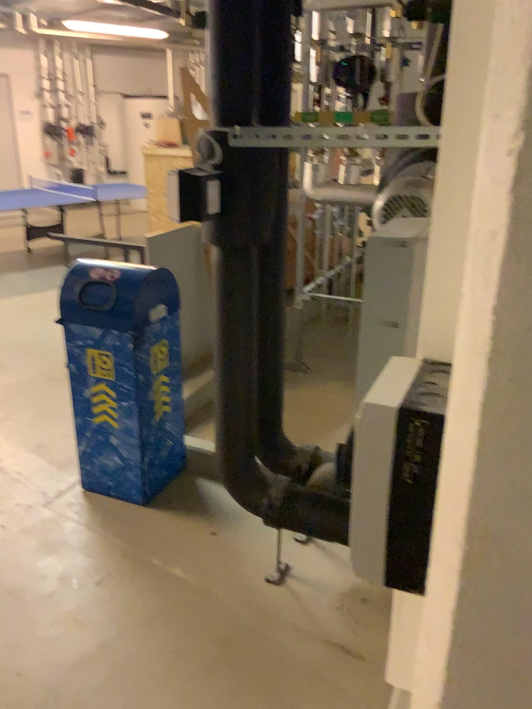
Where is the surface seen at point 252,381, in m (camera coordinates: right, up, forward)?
(-0.05, -0.10, 2.36)

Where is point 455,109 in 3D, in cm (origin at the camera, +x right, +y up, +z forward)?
(21, 28, 69)

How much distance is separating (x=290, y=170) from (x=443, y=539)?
3.25m

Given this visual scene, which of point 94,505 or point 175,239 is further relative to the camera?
point 175,239

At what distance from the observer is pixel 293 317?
4600mm

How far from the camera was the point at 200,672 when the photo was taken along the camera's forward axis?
6.51 ft

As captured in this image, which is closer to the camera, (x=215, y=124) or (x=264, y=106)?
(x=215, y=124)

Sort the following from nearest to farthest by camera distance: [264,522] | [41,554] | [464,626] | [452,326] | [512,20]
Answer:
1. [512,20]
2. [464,626]
3. [452,326]
4. [264,522]
5. [41,554]

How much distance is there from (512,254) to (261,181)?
61.5 inches

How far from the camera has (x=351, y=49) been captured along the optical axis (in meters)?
3.52

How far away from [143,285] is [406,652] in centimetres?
194

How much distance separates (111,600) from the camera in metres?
2.26

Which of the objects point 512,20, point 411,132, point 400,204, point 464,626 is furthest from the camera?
point 411,132

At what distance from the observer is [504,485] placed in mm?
581

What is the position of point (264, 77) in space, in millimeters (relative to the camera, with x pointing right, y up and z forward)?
(-5, 925, 2038)

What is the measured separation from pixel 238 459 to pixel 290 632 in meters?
0.62

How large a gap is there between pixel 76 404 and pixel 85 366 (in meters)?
0.20

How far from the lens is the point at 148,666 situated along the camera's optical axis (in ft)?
6.57

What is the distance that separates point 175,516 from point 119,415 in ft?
1.70

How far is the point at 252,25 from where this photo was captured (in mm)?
1955

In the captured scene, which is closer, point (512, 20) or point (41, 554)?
point (512, 20)

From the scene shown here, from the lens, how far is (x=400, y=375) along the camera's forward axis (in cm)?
75

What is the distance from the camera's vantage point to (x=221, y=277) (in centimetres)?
201
